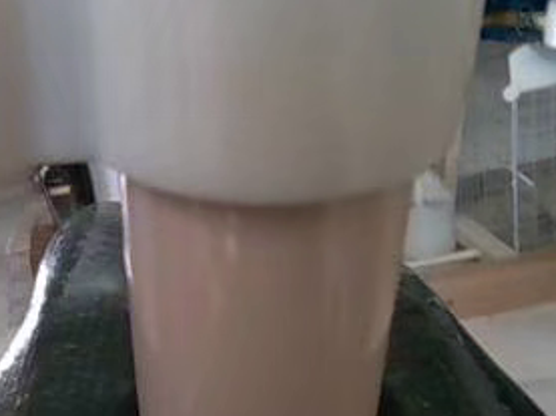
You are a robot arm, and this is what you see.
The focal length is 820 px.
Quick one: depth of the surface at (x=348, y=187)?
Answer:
8 cm
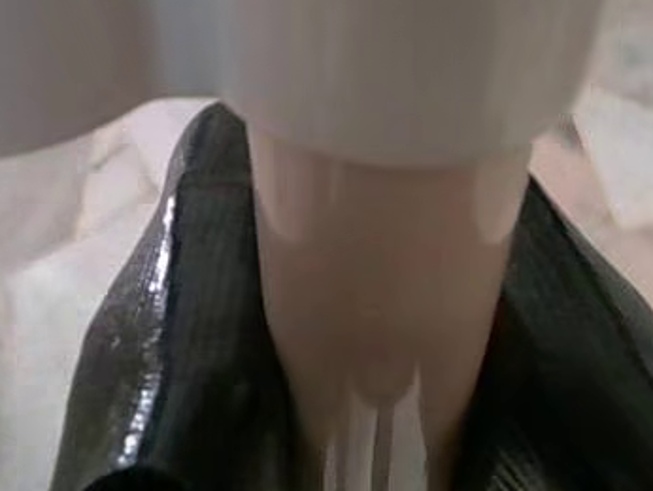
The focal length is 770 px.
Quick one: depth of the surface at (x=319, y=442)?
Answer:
7 cm
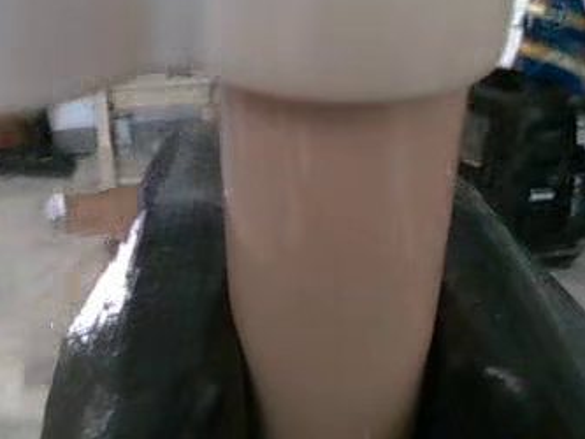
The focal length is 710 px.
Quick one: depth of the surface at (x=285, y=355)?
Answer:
6 cm
